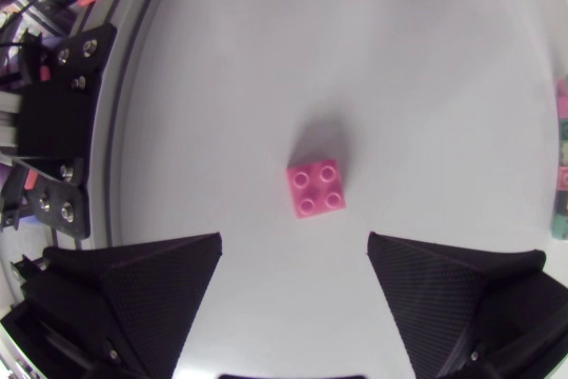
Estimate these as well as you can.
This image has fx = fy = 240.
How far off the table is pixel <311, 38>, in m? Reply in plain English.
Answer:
Relative to the table, the height of pixel <311, 38> is 0.00m.
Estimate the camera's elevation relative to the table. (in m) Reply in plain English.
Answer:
The lens's height over the table is 0.16m.
